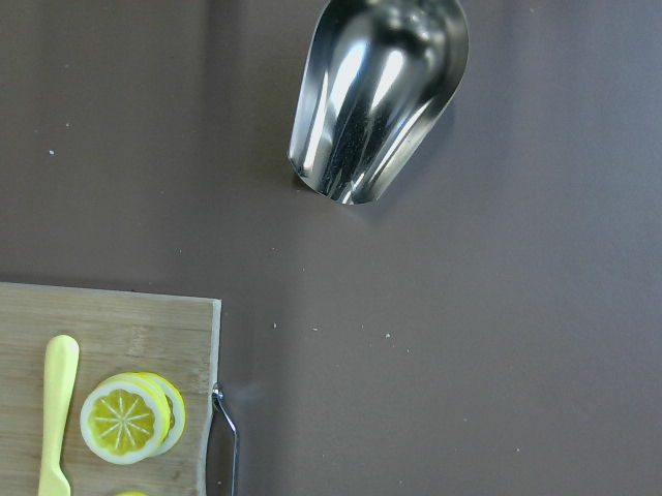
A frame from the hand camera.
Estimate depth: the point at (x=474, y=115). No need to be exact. Looks like 34 centimeters.
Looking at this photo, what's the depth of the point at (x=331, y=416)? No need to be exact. Maybe 35 centimeters.
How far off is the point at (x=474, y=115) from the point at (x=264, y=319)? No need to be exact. Estimated: 21 centimeters.
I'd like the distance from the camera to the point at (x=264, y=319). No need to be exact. Somewhere near 35 centimeters.
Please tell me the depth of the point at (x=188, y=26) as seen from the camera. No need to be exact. I'd say 34 centimeters.
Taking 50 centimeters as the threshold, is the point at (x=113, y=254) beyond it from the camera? No
